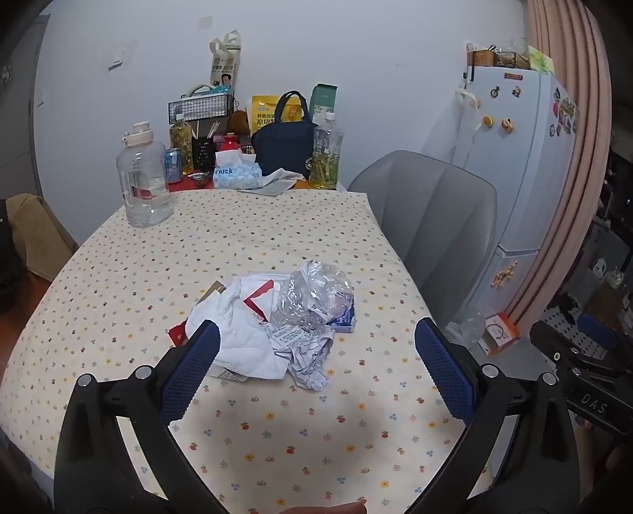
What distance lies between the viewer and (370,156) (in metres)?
1.108

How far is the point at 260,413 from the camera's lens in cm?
18.9

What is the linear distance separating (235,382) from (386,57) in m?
1.273

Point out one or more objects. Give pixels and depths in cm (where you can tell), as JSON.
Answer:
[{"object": "printed receipt", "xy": [305, 352], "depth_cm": 20.3}, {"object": "tissue pack", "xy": [235, 174], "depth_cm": 61.9}, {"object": "crushed clear plastic bottle", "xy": [317, 294]}, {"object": "dark bag", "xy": [285, 144], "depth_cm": 70.0}, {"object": "flower-print tablecloth", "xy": [277, 434], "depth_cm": 17.3}, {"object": "big clear jug", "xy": [144, 182]}]

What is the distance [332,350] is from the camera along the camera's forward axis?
0.853 ft

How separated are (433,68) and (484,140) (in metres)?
0.441

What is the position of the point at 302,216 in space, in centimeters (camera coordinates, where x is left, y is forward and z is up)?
(3.1, 53.5, 8.0)

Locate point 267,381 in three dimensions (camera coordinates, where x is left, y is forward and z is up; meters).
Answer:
(0.050, 0.219, -0.131)

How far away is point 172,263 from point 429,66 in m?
1.332

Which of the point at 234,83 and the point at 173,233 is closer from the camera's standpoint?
the point at 173,233

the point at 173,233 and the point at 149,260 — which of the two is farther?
the point at 173,233

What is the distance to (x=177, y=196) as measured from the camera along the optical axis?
0.583 m

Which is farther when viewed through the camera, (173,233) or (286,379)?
(173,233)

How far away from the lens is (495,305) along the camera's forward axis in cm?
108.9

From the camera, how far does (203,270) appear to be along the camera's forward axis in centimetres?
35.1

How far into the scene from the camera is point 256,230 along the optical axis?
47.0 cm

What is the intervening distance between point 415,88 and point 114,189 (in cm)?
161.7

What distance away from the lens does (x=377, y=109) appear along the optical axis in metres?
0.975
